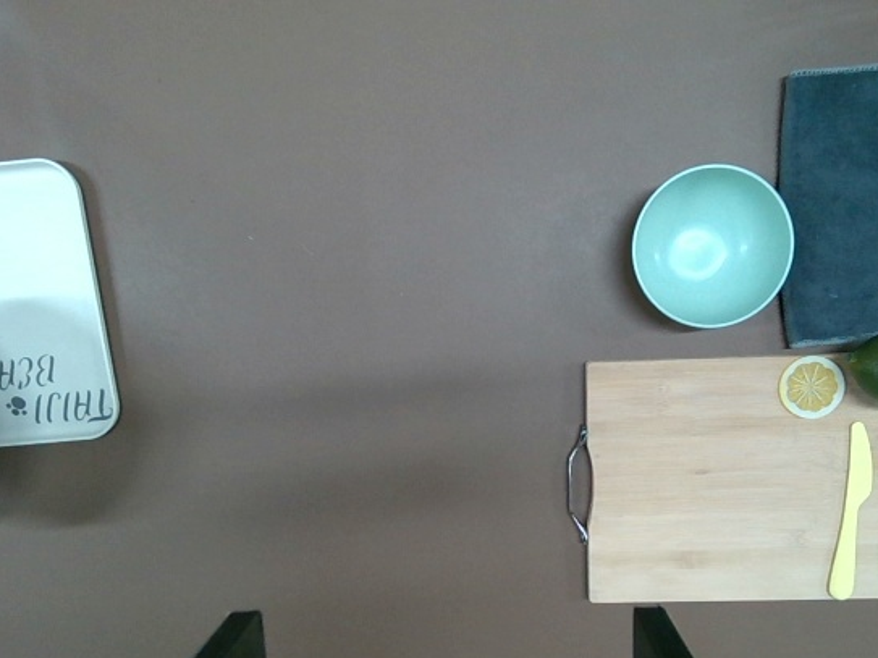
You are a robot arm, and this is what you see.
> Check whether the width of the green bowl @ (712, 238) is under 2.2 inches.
Nope.
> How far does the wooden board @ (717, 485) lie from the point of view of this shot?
Approximately 23.2 inches.
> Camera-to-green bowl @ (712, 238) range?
Approximately 21.8 inches.
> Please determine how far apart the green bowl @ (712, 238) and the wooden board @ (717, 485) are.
Approximately 9.0 inches.
